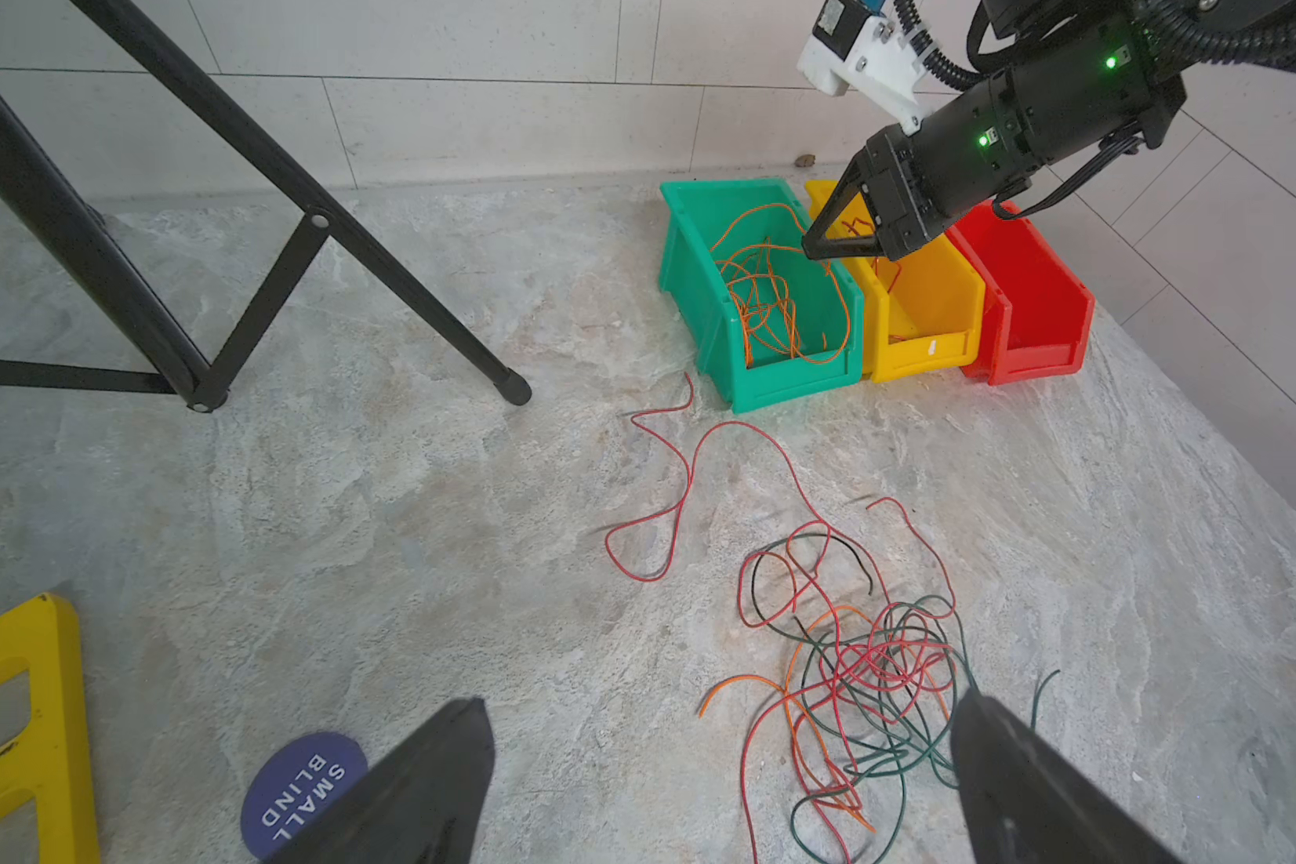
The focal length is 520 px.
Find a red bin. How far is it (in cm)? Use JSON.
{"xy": [1036, 307], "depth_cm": 53.0}
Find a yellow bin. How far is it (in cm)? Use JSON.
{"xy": [921, 291], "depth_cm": 50.9}
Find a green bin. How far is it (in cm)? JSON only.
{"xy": [707, 206], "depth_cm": 44.0}
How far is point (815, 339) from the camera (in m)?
0.457
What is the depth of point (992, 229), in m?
0.557
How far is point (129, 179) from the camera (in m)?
0.380
